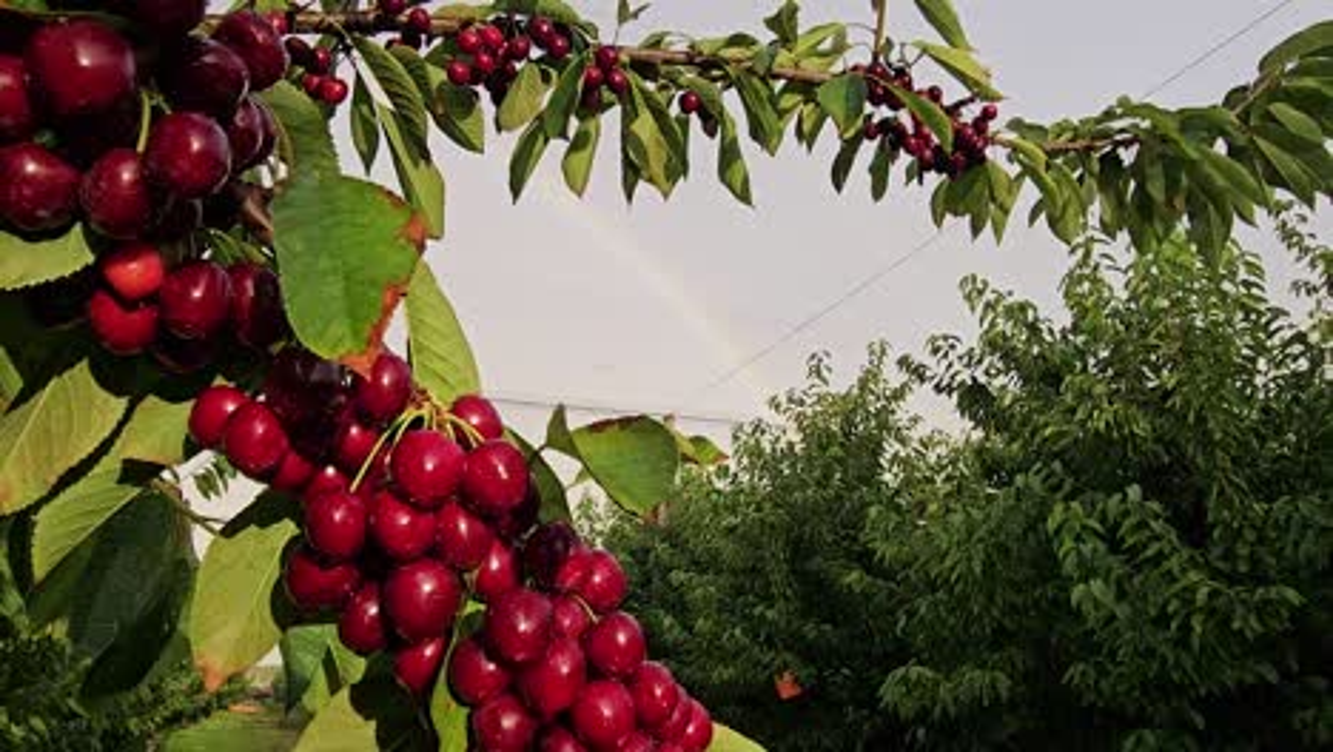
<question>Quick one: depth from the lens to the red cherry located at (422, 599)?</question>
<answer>52 cm</answer>
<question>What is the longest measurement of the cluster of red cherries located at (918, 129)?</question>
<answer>12 cm</answer>
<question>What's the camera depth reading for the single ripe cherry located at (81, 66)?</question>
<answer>49 cm</answer>
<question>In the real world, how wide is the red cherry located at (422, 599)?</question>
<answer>2 cm</answer>
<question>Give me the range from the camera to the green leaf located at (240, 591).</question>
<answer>57 cm</answer>
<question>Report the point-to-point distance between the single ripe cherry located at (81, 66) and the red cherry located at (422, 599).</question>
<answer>17 cm</answer>
